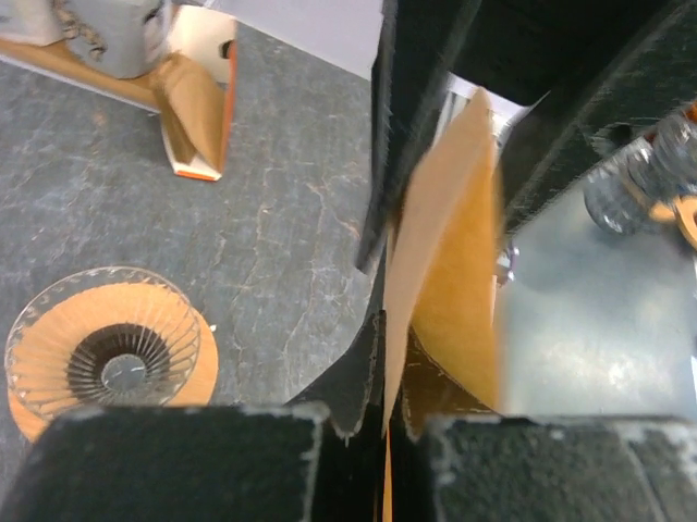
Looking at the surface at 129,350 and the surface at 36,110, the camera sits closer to the surface at 129,350.
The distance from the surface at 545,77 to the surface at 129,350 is 31.3cm.
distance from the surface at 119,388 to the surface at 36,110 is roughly 39.8cm
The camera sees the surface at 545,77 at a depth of 13.9cm.
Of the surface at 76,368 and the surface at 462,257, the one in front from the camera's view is the surface at 462,257.
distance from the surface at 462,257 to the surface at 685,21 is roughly 6.1cm
